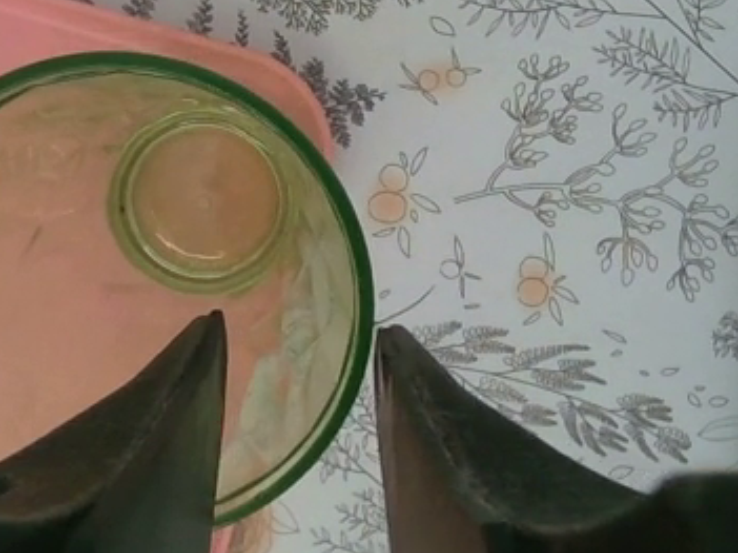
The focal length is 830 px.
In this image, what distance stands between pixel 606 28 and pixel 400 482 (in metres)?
0.206

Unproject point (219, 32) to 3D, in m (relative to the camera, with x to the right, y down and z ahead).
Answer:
(-0.048, -0.078, 0.258)

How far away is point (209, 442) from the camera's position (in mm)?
124

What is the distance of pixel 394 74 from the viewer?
26.7 cm

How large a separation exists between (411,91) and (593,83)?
6.0 cm

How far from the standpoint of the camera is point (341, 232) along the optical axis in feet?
0.436

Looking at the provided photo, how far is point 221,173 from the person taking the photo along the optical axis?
0.842 feet

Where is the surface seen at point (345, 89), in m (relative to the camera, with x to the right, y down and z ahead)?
(-0.008, -0.061, 0.266)

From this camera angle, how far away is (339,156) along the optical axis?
10.72 inches

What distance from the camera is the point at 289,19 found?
260mm

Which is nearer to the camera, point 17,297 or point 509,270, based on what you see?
point 17,297

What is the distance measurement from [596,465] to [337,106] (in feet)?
0.514

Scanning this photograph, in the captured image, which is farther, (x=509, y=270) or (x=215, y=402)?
(x=509, y=270)

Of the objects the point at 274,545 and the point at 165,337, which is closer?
the point at 165,337

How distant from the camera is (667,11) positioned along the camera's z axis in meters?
0.270

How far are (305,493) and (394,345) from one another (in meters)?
0.183

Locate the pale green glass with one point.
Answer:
[32, 280]

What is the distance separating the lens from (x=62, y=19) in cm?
24.9
